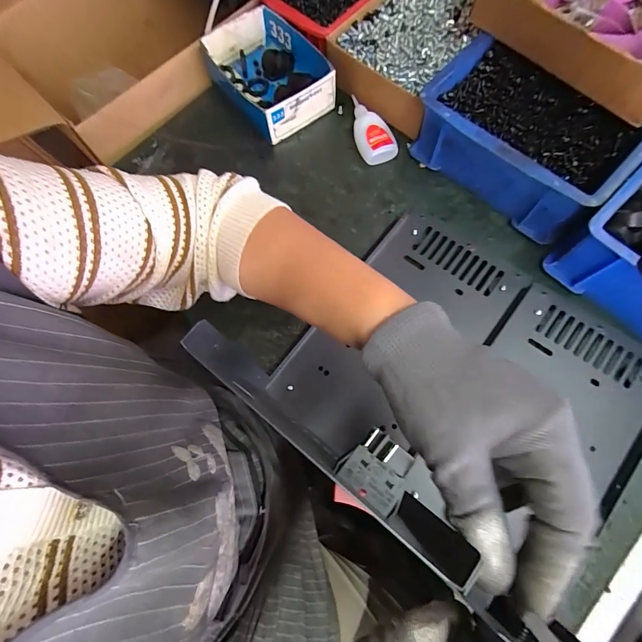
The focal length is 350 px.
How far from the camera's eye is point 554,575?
0.463 feet

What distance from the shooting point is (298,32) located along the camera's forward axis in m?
0.44

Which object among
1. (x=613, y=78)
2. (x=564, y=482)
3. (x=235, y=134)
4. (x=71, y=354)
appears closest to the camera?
(x=564, y=482)

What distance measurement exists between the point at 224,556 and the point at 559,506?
265 mm

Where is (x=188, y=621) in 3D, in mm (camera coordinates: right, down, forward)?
(-90, 204, 236)

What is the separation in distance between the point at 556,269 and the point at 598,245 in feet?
0.20

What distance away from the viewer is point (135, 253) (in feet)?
0.76

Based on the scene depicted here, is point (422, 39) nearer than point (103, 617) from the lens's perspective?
No

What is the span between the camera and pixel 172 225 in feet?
0.82

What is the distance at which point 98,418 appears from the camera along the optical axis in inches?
8.52

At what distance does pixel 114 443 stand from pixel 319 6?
54.4cm

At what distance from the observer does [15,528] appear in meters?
0.17

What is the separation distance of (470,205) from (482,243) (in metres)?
0.06

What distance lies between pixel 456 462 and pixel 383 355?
0.189 ft

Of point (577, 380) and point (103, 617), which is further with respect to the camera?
point (577, 380)

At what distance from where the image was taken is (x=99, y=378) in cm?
22.0

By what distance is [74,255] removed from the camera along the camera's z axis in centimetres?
20.4

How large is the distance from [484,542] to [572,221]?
332 mm

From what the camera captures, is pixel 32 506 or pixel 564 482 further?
pixel 32 506

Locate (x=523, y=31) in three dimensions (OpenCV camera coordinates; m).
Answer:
(0.201, -0.288, 0.358)

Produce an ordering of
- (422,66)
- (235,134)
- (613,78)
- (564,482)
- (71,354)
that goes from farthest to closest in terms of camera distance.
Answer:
1. (235,134)
2. (422,66)
3. (613,78)
4. (71,354)
5. (564,482)

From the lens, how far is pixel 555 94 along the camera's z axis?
1.275 feet

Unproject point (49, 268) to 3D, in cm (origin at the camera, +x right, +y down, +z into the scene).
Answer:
(-15.4, -3.0, 19.5)
